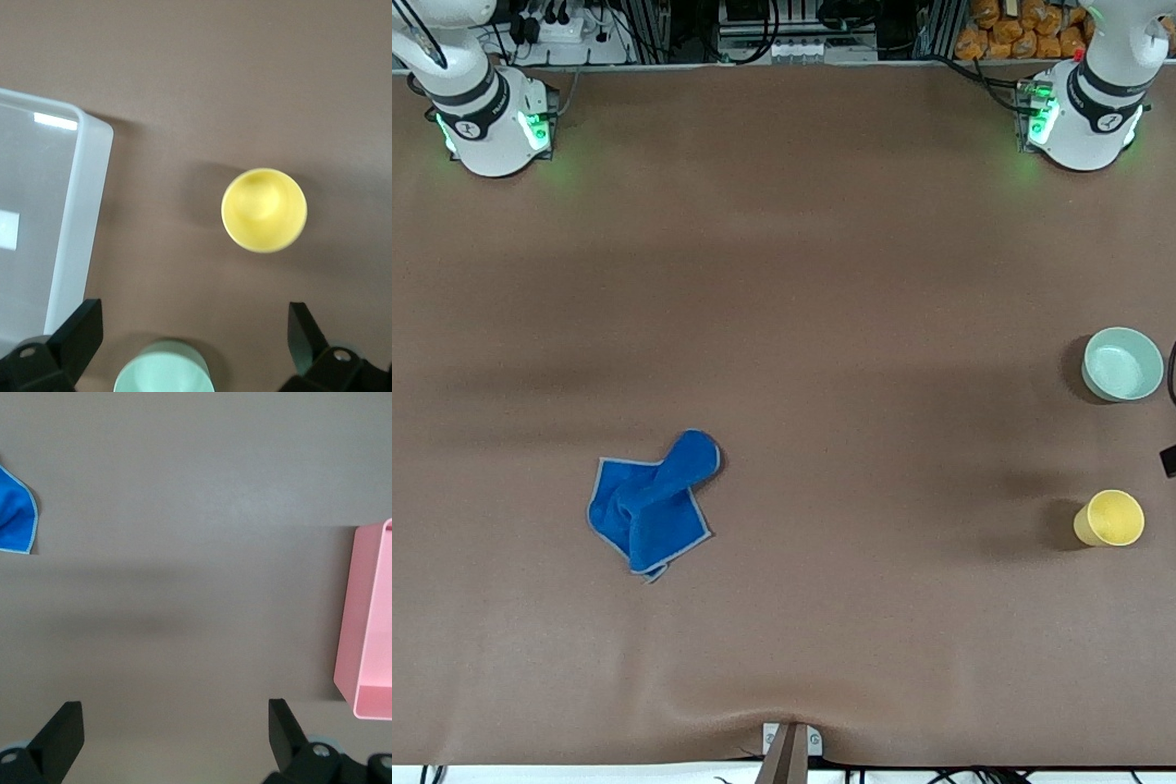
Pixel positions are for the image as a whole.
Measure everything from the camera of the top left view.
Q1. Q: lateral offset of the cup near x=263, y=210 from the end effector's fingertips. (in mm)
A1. right by 66 millimetres

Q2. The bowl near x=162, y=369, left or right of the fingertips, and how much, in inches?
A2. left by 2.3 inches

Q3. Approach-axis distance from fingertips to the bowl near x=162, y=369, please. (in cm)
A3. roughly 22.2 centimetres

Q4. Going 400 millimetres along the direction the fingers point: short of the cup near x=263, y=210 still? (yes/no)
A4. no

